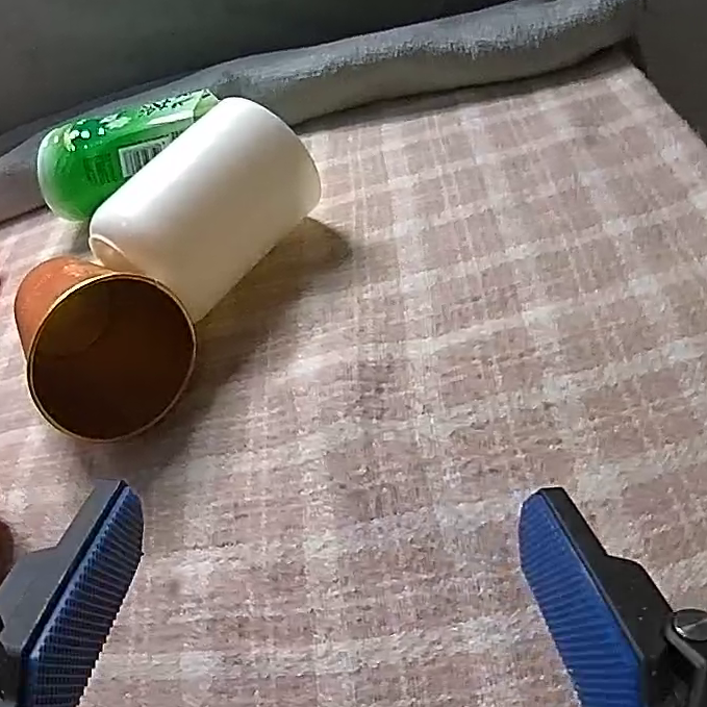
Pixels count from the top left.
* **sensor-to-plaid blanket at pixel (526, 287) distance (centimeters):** 26.1
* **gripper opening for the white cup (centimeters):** 6.8
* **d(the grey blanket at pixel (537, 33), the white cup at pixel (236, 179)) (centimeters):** 21.4
